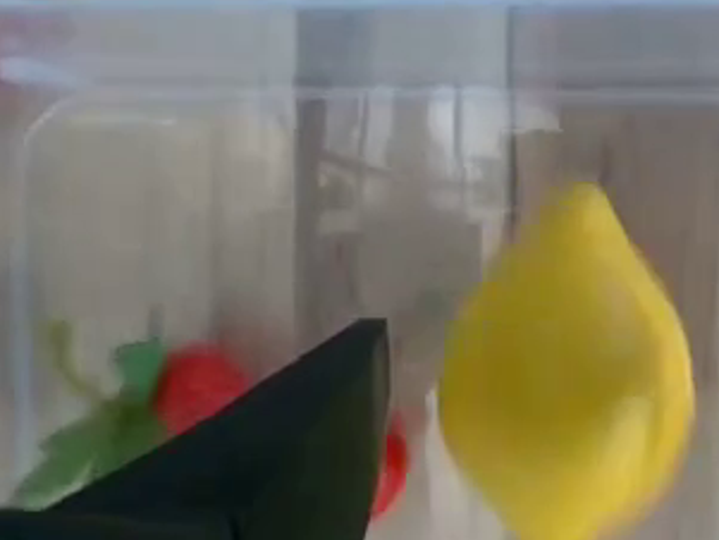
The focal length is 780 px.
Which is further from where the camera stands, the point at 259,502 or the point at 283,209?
the point at 283,209

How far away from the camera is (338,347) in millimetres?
98

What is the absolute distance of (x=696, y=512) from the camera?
0.153 metres

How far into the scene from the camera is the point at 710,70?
0.464ft

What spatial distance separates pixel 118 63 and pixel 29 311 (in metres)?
0.057

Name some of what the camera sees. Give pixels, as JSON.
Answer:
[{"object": "yellow toy lemon", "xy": [569, 393]}]

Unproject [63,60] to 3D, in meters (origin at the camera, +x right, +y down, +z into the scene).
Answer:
(-0.061, -0.044, 0.172)

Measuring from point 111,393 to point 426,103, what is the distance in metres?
0.091

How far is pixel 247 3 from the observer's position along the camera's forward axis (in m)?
0.162

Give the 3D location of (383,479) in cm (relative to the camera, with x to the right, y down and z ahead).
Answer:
(0.6, 4.2, 16.1)

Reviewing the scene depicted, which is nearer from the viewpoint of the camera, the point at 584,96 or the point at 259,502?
the point at 259,502

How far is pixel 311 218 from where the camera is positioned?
16.4cm

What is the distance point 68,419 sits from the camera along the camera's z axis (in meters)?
0.182

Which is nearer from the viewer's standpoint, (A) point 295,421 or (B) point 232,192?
(A) point 295,421

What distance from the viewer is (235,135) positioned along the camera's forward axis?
0.166m

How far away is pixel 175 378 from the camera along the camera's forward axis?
0.170 metres
